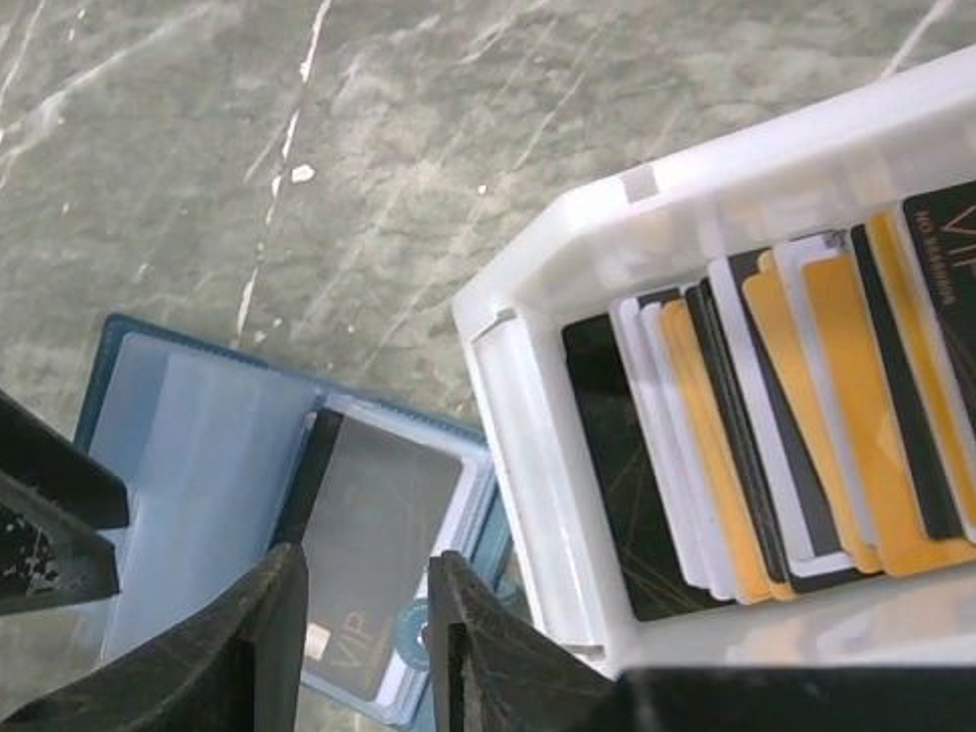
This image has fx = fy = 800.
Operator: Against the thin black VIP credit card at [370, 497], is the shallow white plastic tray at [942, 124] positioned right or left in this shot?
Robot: Right
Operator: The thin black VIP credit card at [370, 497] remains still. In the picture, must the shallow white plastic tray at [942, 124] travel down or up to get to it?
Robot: Down
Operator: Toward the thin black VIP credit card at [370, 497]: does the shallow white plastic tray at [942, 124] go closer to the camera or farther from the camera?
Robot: Farther
